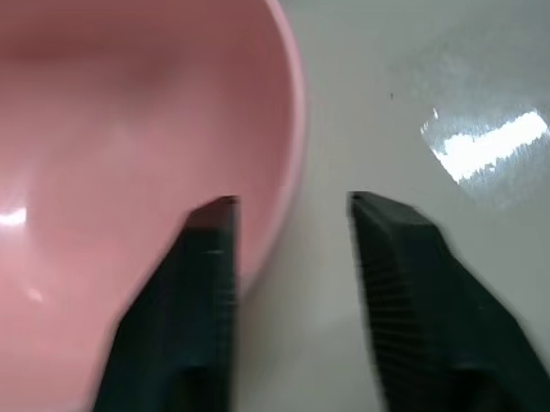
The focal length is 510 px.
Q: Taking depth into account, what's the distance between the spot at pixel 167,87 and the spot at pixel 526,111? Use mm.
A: About 126 mm
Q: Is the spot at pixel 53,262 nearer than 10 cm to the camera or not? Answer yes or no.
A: No
